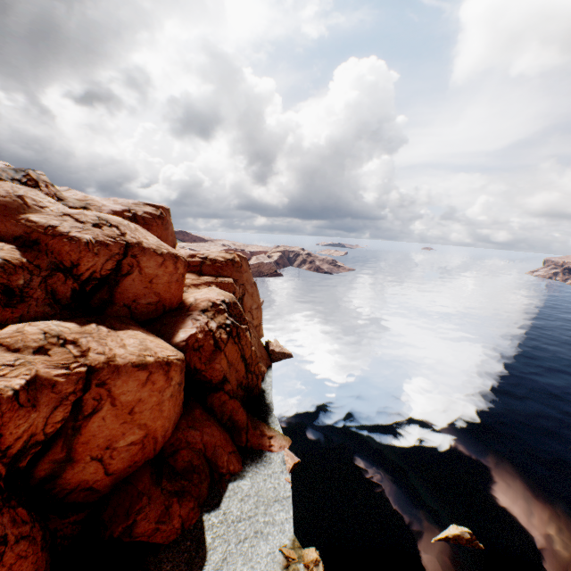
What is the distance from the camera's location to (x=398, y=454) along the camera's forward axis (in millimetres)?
34594

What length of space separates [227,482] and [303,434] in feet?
40.2

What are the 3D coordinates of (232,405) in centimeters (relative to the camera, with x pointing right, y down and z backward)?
(-637, 1441, -3428)

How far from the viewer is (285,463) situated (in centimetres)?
3241

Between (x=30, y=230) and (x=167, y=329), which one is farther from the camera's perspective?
(x=167, y=329)

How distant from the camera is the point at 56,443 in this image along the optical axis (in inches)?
825

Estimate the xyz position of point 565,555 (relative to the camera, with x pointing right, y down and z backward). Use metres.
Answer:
(24.20, 23.35, -24.70)

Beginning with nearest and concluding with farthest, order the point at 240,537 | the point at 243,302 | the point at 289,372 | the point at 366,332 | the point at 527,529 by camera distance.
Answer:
1. the point at 240,537
2. the point at 527,529
3. the point at 289,372
4. the point at 243,302
5. the point at 366,332

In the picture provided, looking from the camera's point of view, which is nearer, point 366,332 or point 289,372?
point 289,372

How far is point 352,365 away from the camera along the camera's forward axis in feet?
183

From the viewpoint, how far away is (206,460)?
27.8 m

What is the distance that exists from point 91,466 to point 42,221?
2284 cm

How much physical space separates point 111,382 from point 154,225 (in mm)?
25457

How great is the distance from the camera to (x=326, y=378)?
5053 centimetres

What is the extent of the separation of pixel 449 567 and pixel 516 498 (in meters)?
12.5

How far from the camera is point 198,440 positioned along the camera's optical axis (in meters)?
28.2

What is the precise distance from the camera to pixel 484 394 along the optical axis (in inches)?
1896

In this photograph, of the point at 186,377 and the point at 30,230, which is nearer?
the point at 30,230

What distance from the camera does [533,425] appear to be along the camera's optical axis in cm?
4116

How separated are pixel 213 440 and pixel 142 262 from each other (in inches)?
851

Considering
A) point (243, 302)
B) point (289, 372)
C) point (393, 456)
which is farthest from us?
point (243, 302)

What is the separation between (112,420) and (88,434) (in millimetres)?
1710

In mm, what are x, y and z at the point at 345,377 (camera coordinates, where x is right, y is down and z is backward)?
(10784, 16536, -51125)
